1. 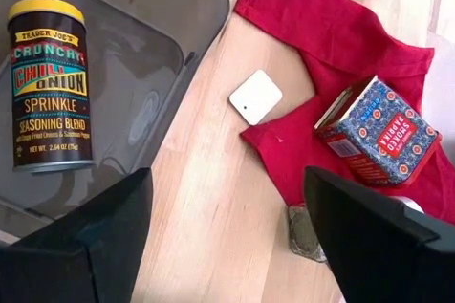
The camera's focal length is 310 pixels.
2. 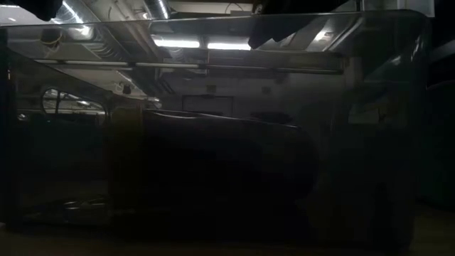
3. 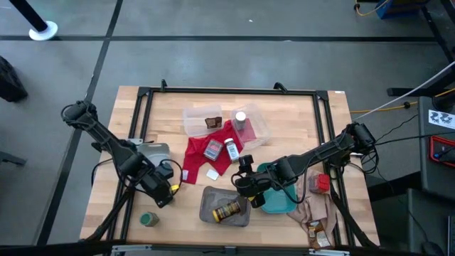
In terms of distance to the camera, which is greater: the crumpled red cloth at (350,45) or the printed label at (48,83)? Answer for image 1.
The crumpled red cloth sits farther back.

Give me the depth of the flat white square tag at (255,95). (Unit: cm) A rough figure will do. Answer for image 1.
About 29cm from the camera.

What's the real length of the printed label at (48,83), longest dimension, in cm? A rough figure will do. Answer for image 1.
8cm.

